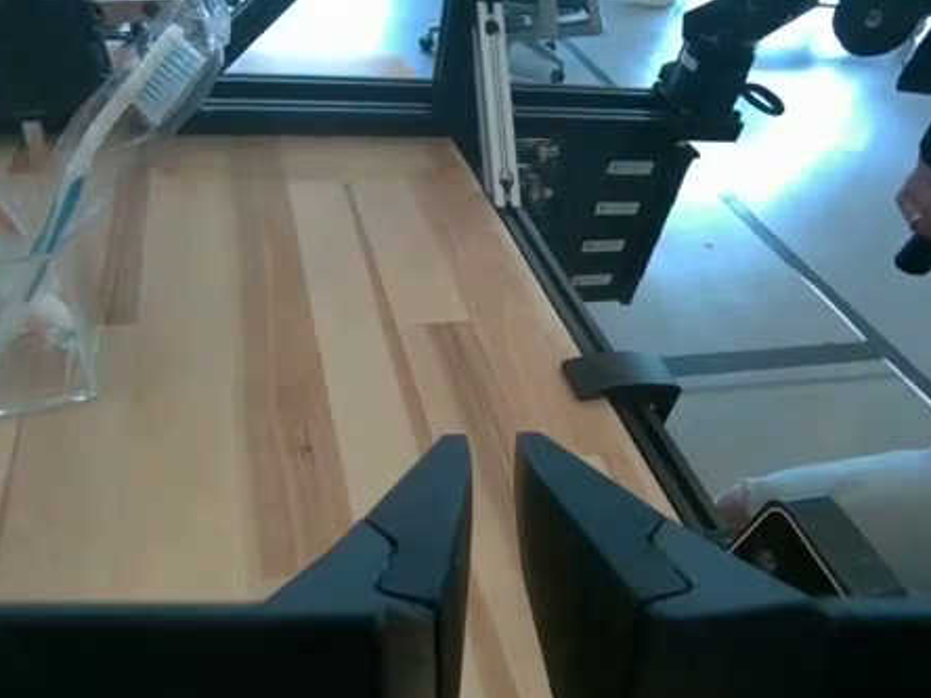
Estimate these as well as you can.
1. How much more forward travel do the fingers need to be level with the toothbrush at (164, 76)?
Approximately 135 mm.
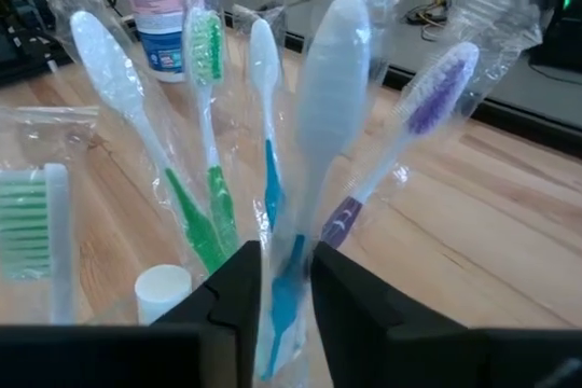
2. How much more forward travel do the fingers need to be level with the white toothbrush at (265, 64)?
Approximately 69 mm.
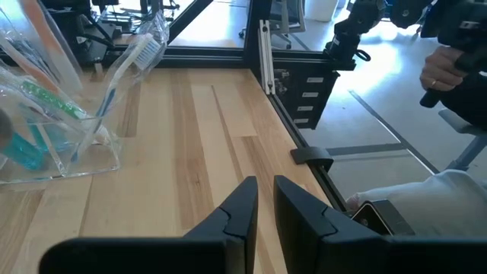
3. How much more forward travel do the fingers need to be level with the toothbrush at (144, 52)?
Approximately 135 mm.
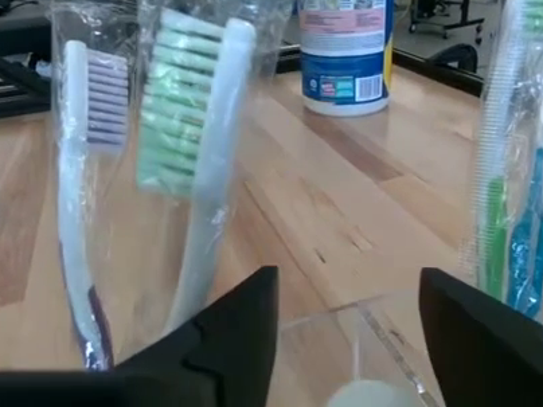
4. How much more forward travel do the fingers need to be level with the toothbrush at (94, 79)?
Approximately 26 mm.
